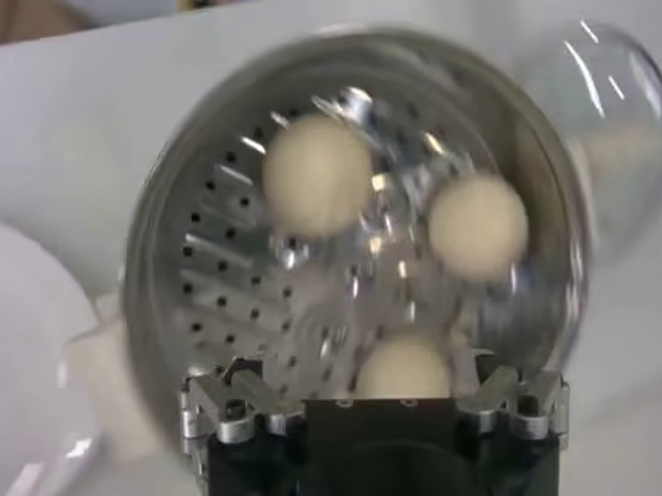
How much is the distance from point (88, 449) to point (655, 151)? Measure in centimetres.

74.9

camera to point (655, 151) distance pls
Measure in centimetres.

56.5

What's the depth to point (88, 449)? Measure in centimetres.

43.4

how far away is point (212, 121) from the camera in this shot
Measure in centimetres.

26.2

